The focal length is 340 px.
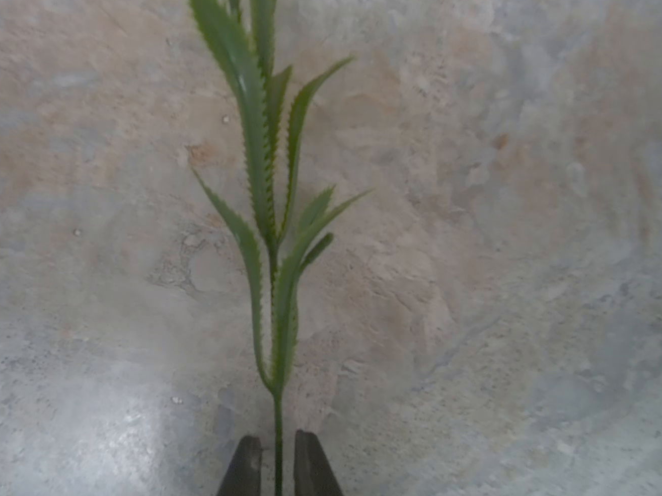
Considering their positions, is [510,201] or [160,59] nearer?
[160,59]

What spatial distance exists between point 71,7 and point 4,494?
0.134 metres

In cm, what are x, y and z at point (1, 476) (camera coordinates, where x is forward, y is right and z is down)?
(8.4, -9.5, 6.2)

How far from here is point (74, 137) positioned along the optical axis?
9.0 cm

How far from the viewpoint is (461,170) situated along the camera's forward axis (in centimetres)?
11.6

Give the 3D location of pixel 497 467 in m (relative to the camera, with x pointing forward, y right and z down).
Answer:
(0.117, 0.052, 0.065)

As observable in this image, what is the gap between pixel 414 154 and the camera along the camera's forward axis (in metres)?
0.112

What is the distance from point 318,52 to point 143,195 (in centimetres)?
6.8

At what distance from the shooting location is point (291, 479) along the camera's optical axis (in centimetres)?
10.3

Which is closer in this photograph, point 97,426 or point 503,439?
point 97,426

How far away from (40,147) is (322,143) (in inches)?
3.31

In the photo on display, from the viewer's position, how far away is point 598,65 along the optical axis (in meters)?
0.127

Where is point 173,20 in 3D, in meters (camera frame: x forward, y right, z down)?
(0.096, -0.048, -0.064)

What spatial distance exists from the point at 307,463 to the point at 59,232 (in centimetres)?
9.0

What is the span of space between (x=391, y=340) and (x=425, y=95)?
73 mm

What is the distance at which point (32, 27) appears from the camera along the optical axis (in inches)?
3.44

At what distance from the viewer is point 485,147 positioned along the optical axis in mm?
118

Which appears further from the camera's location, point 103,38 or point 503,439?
point 503,439

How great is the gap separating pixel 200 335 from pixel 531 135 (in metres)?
0.121

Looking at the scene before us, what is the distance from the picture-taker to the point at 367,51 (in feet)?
0.359

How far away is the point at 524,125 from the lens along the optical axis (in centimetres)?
12.1
